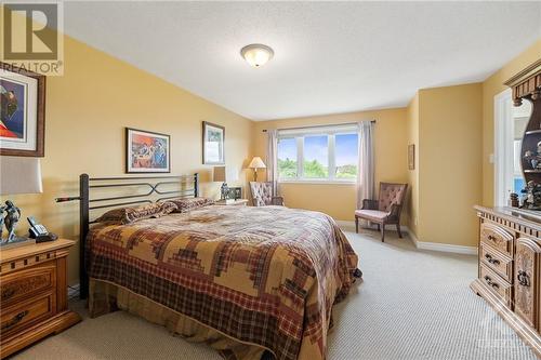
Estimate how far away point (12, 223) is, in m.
1.708
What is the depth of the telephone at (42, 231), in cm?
183.6
